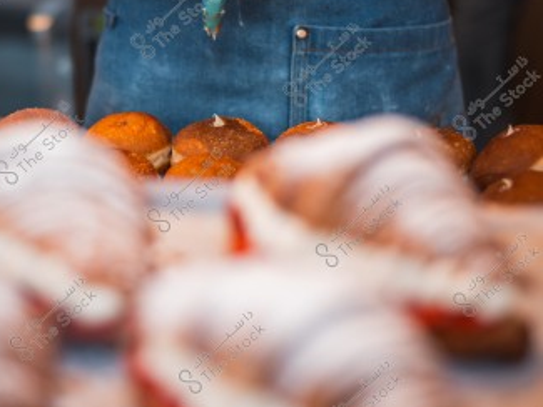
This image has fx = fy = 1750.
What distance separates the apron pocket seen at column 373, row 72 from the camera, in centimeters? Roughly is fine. 141 centimeters
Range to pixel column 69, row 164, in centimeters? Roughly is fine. 84 centimeters
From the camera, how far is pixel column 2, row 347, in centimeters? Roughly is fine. 75 centimeters
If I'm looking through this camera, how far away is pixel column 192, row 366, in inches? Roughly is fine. 30 inches
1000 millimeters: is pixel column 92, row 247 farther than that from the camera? No
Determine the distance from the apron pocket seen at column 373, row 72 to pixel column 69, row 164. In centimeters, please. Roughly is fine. 61 centimeters
